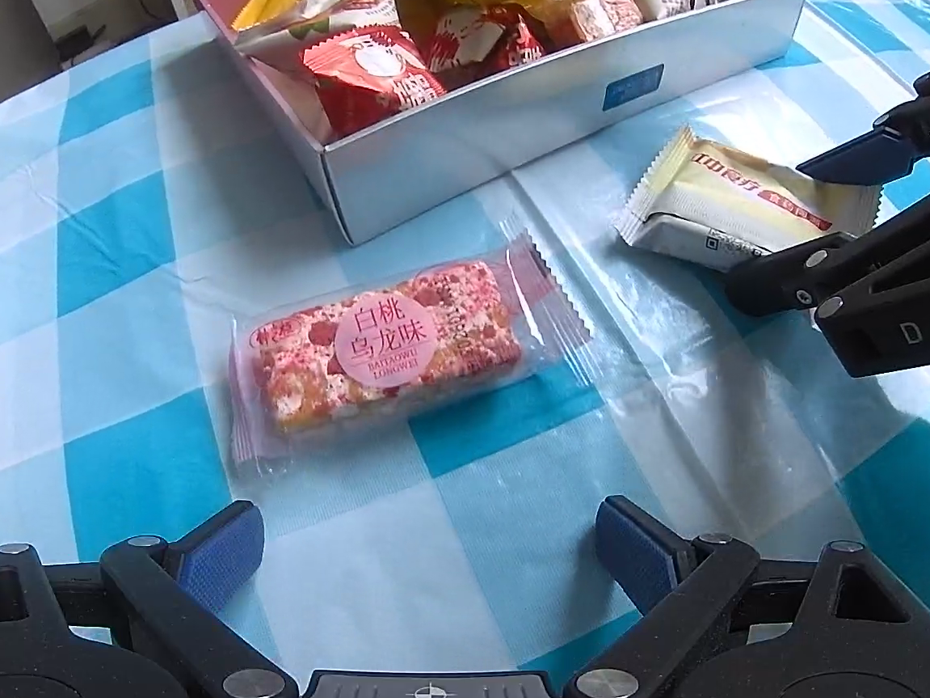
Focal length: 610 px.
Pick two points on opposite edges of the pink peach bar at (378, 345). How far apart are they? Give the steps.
Real span ≈ 10.7 cm
Endpoints: (230, 386), (565, 294)
Span in pixels = √((565 - 230)² + (386 - 294)²) = 347 px
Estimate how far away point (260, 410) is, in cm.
17.3
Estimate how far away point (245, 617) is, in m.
0.15
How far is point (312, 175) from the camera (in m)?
0.20
